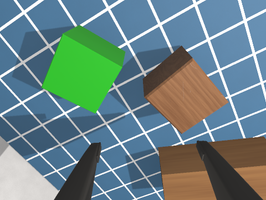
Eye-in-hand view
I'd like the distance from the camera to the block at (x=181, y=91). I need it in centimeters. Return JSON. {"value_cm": 15.6}
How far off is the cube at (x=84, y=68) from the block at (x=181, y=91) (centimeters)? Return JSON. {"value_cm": 7.7}
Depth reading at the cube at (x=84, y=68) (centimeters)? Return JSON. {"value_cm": 14.5}
